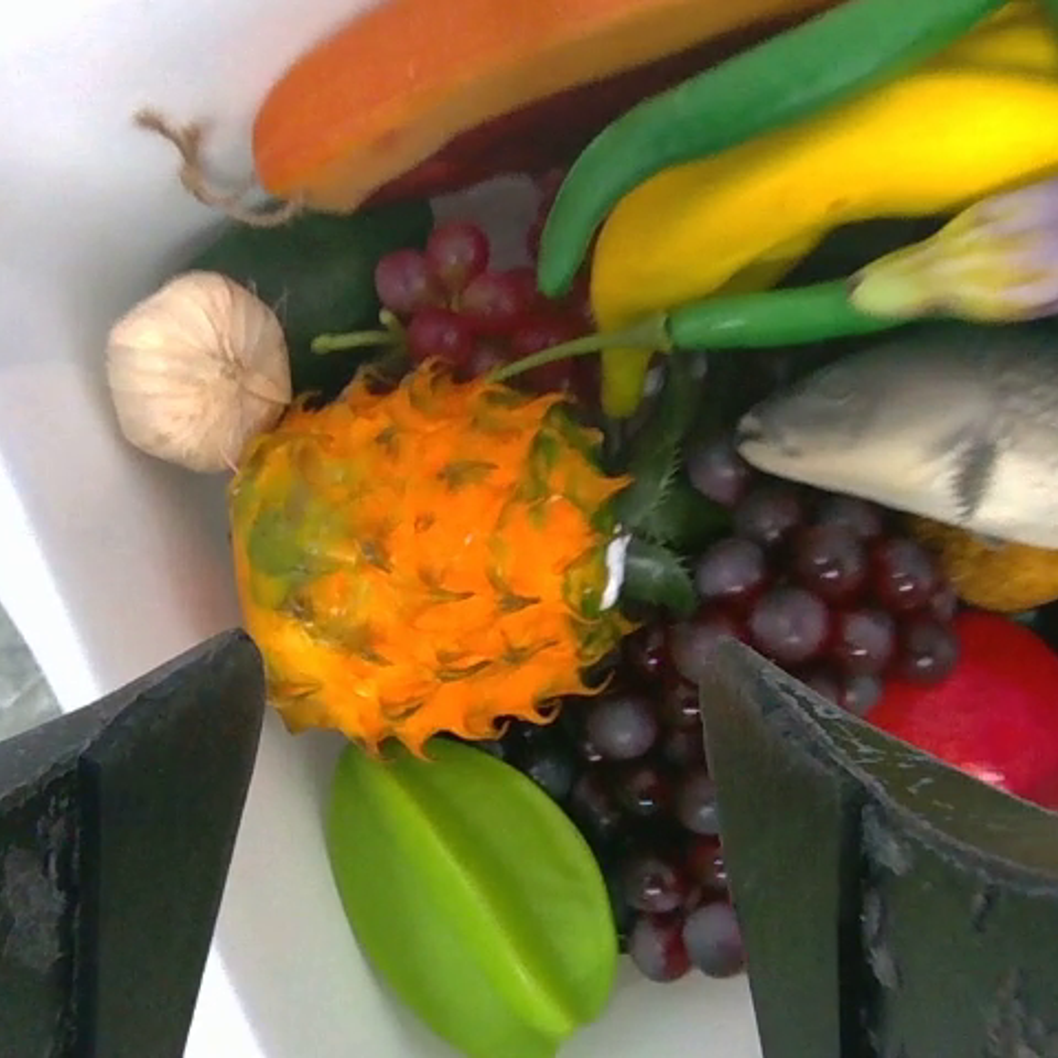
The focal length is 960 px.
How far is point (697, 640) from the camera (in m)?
0.239
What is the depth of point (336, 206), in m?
0.268
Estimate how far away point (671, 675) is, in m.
0.256
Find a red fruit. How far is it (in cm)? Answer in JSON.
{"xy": [997, 721], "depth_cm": 25.4}
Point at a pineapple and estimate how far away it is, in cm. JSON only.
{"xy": [419, 497], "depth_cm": 22.1}
